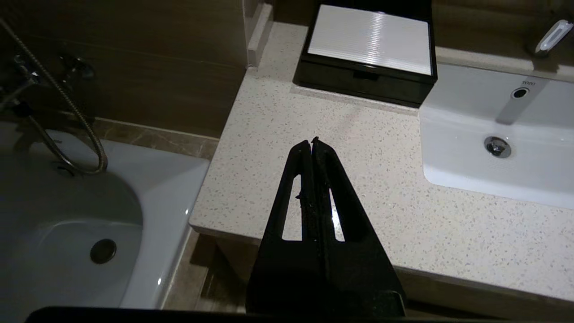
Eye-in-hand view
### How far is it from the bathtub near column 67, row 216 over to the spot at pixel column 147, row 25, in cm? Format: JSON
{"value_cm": 79.2}

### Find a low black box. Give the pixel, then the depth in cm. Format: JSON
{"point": [367, 67], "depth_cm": 45.8}

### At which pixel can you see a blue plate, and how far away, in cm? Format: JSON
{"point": null, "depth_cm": null}

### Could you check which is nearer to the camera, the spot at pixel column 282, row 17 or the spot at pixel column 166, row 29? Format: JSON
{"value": "spot at pixel column 166, row 29"}

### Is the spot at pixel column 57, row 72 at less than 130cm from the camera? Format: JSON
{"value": true}

